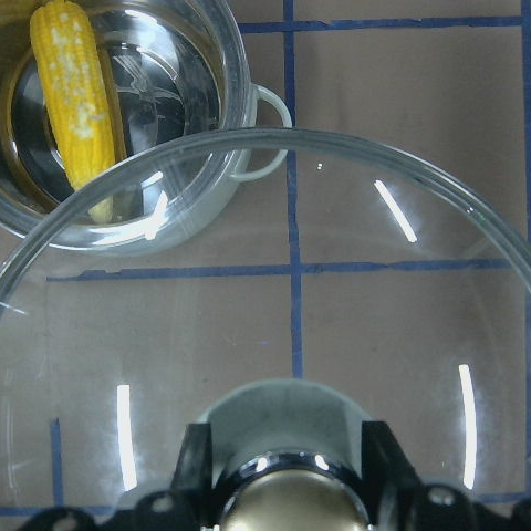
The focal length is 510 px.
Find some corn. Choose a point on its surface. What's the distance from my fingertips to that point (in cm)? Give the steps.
Where the fingertips would meet: at (285, 450), depth ≈ 16.0 cm
Corn: at (62, 35), depth ≈ 41.2 cm
Ahead = object depth - fingertip depth = 41.2 - 16.0 = 25.2 cm
Right of the fingertips ≈ -16.1 cm
Down from the fingertips ≈ -24.2 cm
Straight-line distance = √(ahead² + right² + down²) = √(25.2² + (-16.1)² + (-24.2)²) = 38.5 cm
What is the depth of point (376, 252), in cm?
50.6
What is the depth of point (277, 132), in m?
0.20
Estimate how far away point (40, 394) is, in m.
0.50
